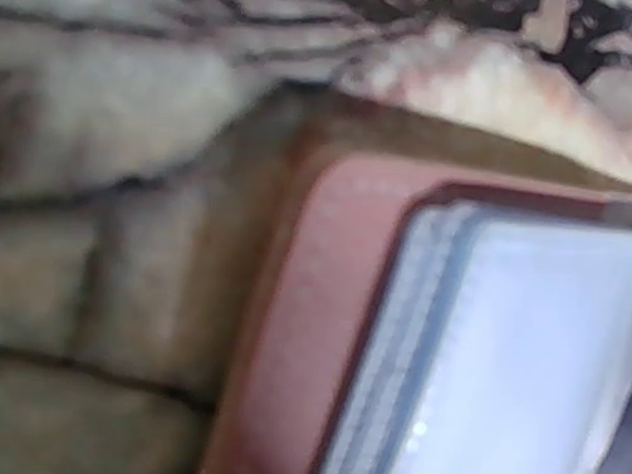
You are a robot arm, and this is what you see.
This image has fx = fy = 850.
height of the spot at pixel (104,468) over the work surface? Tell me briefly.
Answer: Relative to the work surface, the height of the spot at pixel (104,468) is 0.0 centimeters.
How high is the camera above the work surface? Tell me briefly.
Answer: The camera is 6.3 centimeters above the work surface.
